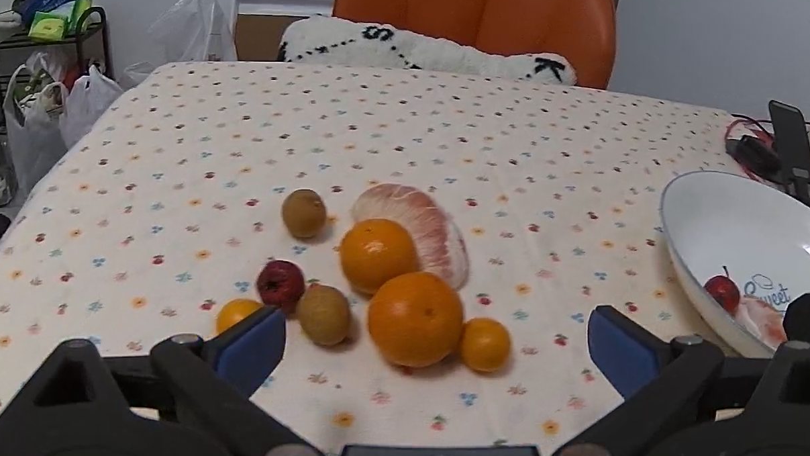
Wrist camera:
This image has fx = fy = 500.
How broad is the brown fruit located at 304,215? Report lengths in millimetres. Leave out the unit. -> 25
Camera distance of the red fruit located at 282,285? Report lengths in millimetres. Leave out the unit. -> 221
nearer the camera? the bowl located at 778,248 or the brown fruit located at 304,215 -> brown fruit
